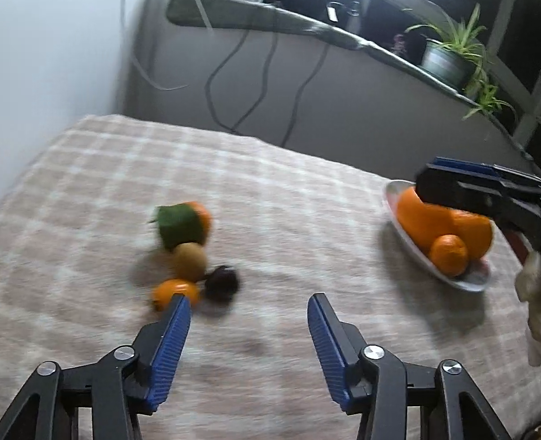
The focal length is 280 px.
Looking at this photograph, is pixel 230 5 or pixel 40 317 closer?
pixel 40 317

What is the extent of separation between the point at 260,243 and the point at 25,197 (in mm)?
222

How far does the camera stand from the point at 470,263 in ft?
0.883

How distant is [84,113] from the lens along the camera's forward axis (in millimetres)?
339

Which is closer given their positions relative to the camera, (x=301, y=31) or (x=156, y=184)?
(x=156, y=184)

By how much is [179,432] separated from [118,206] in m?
0.180

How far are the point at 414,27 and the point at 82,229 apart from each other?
0.880m

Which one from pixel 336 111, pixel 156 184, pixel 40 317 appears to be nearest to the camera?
pixel 40 317

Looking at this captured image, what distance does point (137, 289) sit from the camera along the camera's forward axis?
0.162 meters

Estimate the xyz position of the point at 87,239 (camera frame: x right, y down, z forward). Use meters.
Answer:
(-0.137, 0.014, 0.174)

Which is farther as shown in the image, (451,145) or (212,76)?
(451,145)

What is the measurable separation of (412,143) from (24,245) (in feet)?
2.683

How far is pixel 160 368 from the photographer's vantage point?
7.2 cm

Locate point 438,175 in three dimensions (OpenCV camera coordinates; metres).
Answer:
(0.080, -0.021, 0.113)

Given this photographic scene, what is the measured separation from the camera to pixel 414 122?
2.080ft

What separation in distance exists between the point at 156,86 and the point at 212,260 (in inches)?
20.42

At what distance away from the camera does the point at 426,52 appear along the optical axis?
24.33 inches

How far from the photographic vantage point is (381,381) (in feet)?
0.204

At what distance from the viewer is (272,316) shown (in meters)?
0.181

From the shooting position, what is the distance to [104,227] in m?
0.189

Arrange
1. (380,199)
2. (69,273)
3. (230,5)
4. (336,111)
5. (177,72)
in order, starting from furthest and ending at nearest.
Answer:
(336,111), (177,72), (230,5), (380,199), (69,273)

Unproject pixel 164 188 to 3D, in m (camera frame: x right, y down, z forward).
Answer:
(-0.097, -0.029, 0.242)

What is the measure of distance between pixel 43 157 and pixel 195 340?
25.7cm
